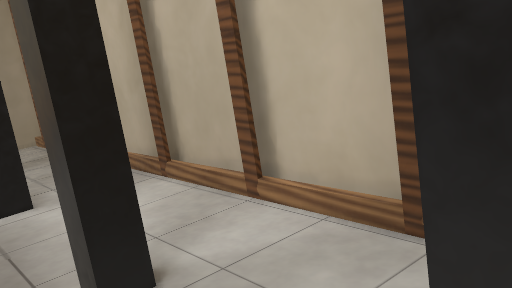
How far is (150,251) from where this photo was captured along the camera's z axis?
1.834m

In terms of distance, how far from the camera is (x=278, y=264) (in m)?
1.558

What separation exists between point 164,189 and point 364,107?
4.415 feet

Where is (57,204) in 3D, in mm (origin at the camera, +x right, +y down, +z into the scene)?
(-1120, 341, 2726)

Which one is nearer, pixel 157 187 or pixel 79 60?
pixel 79 60

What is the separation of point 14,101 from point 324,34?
438.6cm

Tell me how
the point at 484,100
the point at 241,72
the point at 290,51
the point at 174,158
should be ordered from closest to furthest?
1. the point at 484,100
2. the point at 290,51
3. the point at 241,72
4. the point at 174,158

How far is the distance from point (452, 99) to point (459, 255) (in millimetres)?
144

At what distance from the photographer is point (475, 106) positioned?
39.5 cm

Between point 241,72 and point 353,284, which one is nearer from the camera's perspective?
point 353,284

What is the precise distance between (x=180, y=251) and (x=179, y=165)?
3.429 feet

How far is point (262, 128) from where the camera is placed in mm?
2260

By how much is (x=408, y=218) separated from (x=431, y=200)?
1221mm

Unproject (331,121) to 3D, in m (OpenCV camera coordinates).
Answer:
(0.298, -0.089, 1.906)

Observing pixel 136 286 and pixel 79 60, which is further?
pixel 136 286

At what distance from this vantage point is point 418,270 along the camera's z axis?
1.382 metres

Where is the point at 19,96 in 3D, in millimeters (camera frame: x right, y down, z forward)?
(-2543, -511, 5193)

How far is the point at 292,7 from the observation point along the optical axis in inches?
75.53

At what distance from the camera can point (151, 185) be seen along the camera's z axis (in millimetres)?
2813

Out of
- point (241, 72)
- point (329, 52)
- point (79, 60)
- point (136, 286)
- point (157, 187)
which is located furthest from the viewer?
point (157, 187)

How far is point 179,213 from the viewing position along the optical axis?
2227 millimetres

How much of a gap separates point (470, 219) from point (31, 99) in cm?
554.4

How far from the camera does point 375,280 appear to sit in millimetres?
1365
